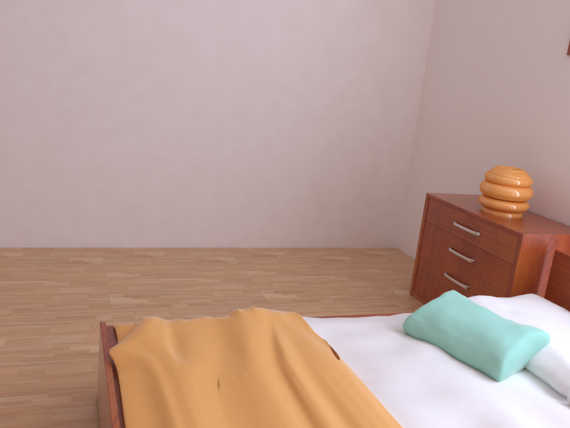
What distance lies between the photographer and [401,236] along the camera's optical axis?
4473 mm

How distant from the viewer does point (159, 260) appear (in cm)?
369

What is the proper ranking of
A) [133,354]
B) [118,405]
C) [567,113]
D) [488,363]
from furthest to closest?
[567,113]
[488,363]
[133,354]
[118,405]

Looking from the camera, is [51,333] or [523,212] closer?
[51,333]

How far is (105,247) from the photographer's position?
3818 millimetres

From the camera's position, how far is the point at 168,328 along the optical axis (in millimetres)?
2078

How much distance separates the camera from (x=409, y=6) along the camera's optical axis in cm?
406

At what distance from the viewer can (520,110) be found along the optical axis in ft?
10.9

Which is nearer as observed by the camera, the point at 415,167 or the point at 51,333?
the point at 51,333

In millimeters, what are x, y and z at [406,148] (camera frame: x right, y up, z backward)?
(873, 473, -4341)

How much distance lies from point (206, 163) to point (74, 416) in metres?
2.10

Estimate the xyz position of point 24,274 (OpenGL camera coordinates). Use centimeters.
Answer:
(-139, -33, -324)

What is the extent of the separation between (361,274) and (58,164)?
1969 millimetres

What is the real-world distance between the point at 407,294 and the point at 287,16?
1.88 m

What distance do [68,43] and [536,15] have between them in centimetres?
259

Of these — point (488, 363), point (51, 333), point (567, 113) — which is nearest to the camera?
point (488, 363)

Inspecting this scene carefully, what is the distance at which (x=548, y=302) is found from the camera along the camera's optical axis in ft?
8.38

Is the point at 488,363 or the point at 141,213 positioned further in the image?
the point at 141,213

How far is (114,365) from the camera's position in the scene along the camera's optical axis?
188 centimetres

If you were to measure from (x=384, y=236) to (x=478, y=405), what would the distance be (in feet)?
8.93

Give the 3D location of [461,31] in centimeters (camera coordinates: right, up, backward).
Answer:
(112, 116, -384)

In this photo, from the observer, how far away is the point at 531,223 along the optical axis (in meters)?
2.94

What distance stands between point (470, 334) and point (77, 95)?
2592 millimetres
